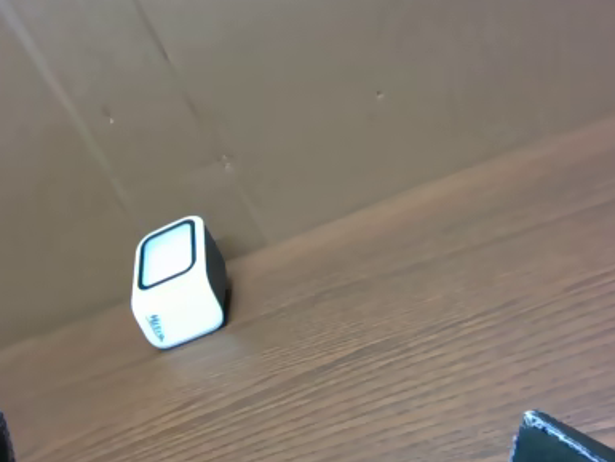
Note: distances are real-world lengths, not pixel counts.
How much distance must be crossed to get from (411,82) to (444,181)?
0.116 meters

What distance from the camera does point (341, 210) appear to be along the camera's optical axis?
0.648 metres

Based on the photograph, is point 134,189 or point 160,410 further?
point 134,189

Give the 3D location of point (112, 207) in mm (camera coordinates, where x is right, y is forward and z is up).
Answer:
(-257, 661, 32)

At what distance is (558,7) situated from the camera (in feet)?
1.777

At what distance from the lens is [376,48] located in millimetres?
563

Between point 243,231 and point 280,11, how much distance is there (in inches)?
10.38

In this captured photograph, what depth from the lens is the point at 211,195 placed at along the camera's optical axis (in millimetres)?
647

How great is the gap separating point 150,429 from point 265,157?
0.333 m

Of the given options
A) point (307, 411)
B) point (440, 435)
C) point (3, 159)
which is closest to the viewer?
point (440, 435)

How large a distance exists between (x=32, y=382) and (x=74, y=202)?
0.772 ft

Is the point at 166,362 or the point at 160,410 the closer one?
the point at 160,410

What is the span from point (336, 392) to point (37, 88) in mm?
497

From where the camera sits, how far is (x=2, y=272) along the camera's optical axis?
72.0cm

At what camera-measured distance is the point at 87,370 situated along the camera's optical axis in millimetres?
573

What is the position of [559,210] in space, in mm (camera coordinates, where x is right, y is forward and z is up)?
(213, 461, 17)

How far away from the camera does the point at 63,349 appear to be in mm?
653

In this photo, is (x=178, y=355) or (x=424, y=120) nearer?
(x=178, y=355)

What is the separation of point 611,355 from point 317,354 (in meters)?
0.204

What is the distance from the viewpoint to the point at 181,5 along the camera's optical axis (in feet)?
1.798

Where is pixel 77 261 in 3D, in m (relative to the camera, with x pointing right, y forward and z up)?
(-0.325, 0.703, -0.043)

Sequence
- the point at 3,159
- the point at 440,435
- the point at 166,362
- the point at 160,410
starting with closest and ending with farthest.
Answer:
the point at 440,435 → the point at 160,410 → the point at 166,362 → the point at 3,159

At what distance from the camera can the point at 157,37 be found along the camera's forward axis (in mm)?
563
